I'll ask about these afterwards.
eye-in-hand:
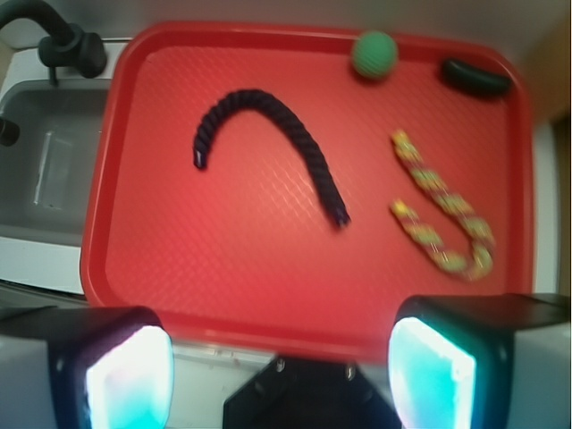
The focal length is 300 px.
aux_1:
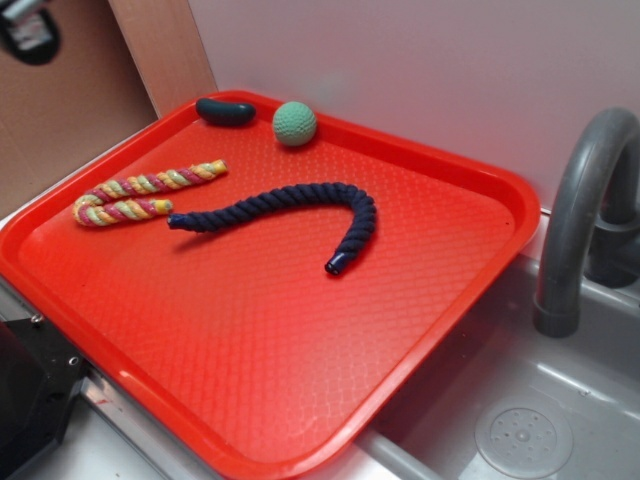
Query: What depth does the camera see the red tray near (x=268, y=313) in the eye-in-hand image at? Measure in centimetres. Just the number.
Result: 26.3
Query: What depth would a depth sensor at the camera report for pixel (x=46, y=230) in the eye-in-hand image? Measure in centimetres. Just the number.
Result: 29.1
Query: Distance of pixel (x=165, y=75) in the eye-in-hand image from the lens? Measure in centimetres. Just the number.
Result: 29.6
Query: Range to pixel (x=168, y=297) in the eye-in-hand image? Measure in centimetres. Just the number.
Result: 27.0
